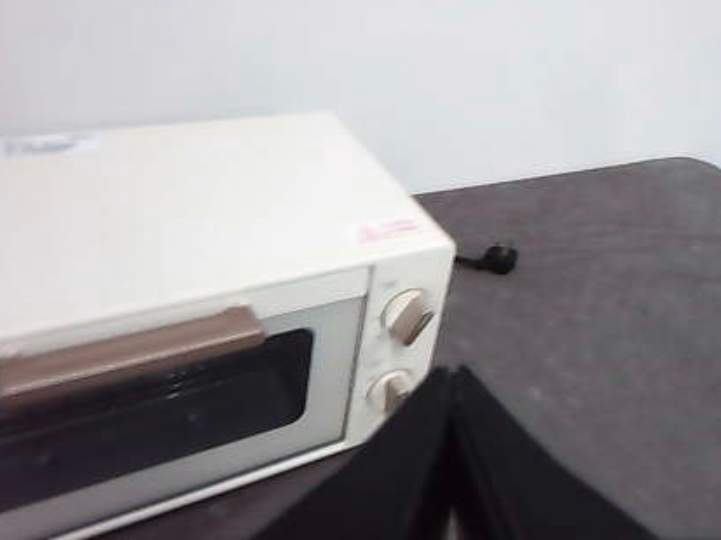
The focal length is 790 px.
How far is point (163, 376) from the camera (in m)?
0.48
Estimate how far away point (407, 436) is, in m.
0.10
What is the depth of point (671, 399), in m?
0.75
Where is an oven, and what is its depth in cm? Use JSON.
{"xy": [142, 336], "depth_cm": 42.9}
